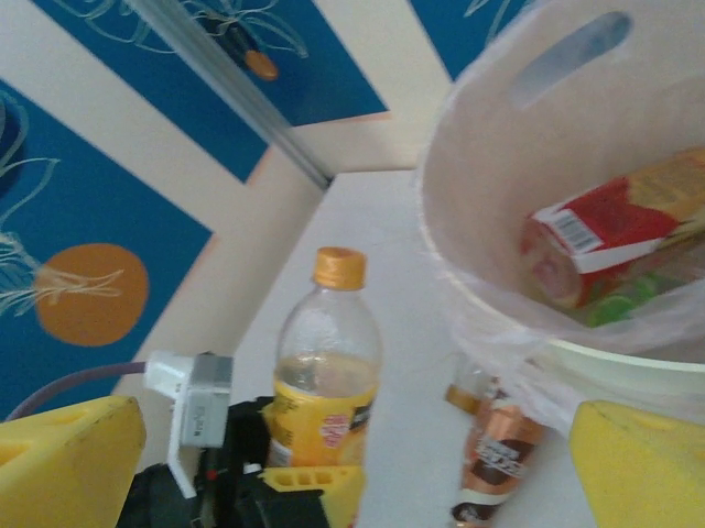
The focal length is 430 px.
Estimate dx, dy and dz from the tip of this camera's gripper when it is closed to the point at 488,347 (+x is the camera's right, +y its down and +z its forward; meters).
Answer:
(0.058, 0.002, 0.092)

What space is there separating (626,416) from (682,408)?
105mm

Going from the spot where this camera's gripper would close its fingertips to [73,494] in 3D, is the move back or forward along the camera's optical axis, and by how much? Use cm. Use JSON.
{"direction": "back", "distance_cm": 2.1}

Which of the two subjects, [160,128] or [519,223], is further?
[160,128]

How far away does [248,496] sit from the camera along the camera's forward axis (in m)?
0.241

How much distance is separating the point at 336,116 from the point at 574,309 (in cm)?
53.4

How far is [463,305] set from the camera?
198 mm

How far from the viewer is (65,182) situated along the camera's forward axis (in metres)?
0.615

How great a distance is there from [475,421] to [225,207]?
57.9 cm

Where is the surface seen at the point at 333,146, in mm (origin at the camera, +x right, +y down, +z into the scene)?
(-33, -224, 827)

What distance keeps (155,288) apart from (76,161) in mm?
227

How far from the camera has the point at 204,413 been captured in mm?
238

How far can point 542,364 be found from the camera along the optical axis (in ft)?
0.583

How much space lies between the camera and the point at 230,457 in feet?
0.879

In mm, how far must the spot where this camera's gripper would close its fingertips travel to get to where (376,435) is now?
465

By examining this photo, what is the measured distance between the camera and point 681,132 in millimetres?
323

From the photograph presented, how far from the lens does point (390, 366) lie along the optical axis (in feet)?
1.854

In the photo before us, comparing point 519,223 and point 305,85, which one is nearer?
point 519,223

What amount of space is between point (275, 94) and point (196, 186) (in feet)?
0.702

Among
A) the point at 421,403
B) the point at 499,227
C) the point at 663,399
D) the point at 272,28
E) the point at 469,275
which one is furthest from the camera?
the point at 272,28

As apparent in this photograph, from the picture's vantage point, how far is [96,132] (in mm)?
636

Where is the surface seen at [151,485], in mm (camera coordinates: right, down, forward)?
(-123, 137, 264)

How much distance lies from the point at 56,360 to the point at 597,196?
0.714 meters

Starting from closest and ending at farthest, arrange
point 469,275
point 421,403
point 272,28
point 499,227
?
1. point 469,275
2. point 499,227
3. point 421,403
4. point 272,28

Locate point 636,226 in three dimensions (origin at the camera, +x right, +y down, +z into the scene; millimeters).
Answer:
(189, -25, 283)

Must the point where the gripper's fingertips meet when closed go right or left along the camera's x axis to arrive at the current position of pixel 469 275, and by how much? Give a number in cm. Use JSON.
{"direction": "right", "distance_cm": 5.4}

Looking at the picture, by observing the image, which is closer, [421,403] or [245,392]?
[421,403]
